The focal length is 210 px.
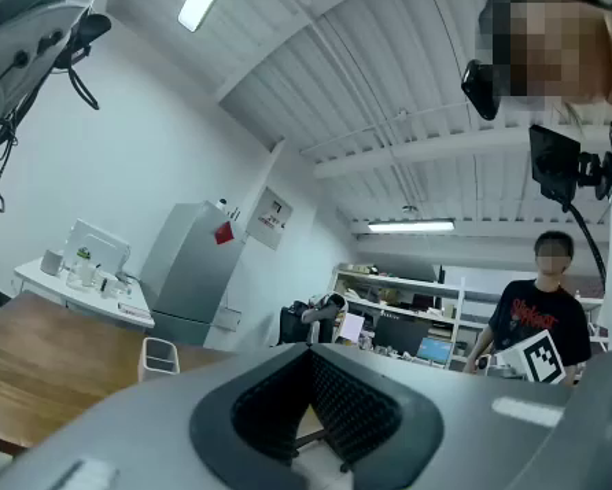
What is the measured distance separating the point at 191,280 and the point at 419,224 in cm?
256.5

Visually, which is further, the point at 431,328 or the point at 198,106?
the point at 431,328

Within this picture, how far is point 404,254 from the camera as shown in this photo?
11.791ft

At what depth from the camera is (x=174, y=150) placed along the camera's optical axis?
5.533ft

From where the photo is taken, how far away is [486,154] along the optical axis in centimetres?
161.1

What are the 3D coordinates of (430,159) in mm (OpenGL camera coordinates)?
(1392, 958, -2033)

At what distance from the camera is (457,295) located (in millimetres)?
2490

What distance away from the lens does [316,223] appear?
3.223 metres

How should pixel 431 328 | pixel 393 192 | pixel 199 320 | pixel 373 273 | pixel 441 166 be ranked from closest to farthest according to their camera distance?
pixel 199 320
pixel 441 166
pixel 431 328
pixel 393 192
pixel 373 273

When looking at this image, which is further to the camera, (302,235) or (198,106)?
(302,235)

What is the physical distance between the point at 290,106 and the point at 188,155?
1207mm

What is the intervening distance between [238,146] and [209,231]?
129.4cm

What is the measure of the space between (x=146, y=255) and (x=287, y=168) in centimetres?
185.3

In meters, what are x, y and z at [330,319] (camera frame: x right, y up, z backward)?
(0.184, -0.566, -1.520)

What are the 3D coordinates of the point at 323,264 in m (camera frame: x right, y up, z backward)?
(0.283, -0.317, -3.385)

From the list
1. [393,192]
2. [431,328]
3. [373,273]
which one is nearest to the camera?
[431,328]

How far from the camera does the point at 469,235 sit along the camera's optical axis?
2913 mm

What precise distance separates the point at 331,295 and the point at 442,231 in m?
2.792

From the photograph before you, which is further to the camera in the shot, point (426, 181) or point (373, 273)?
point (373, 273)

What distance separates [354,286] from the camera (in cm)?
380.6

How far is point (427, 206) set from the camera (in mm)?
2791

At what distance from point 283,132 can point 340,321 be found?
2.320 meters

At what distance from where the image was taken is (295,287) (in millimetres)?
2689
